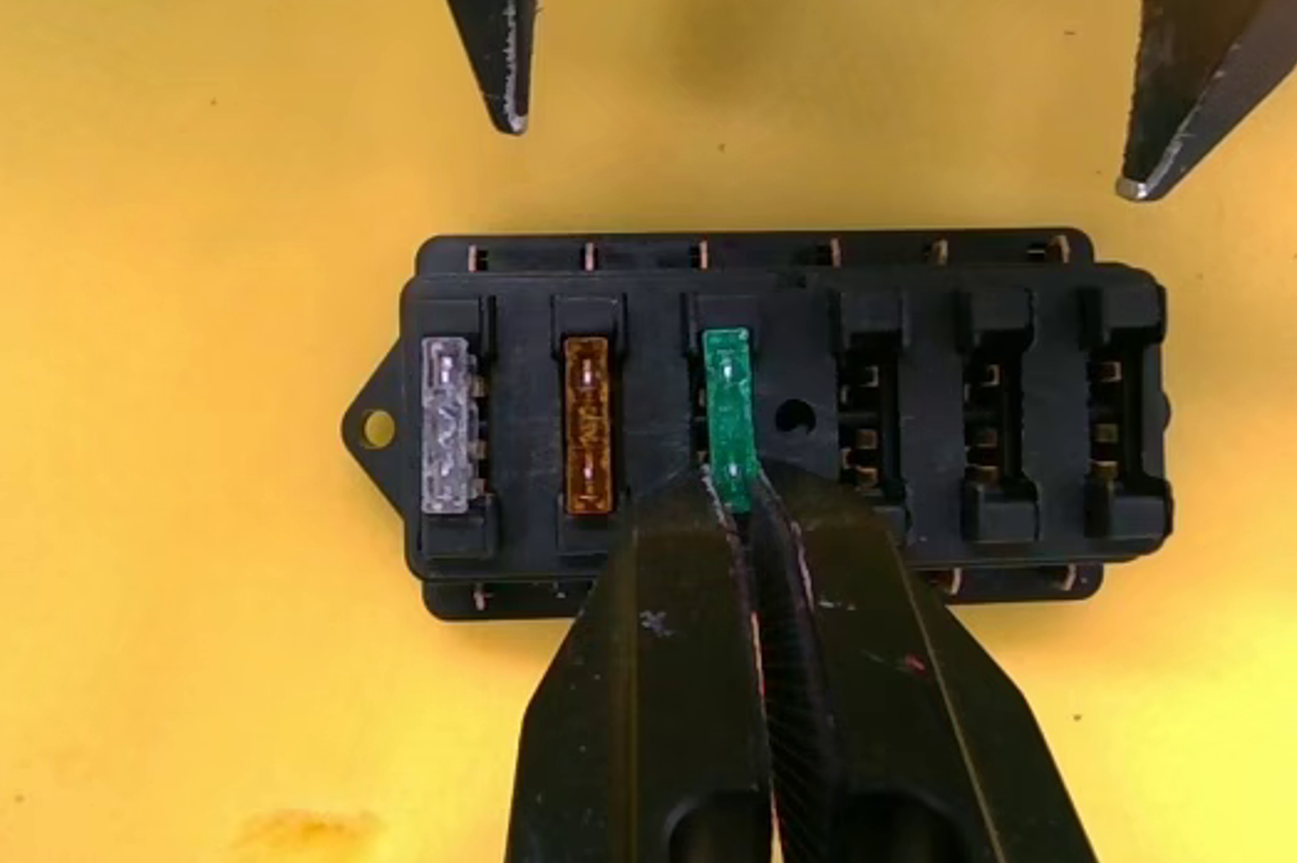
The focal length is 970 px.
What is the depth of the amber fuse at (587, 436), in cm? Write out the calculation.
Actual size ≈ 2.1 cm
Endpoints: (586, 335), (589, 514)
Size in pixels = √((589 - 586)² + (514 - 335)²) = 179 px
Distance from the camera = focal length · actual size / size in pixels = 970 · 2.1 / 179 = 11.4 cm
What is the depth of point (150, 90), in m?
0.134
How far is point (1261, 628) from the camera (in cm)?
13.6
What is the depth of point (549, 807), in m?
0.058
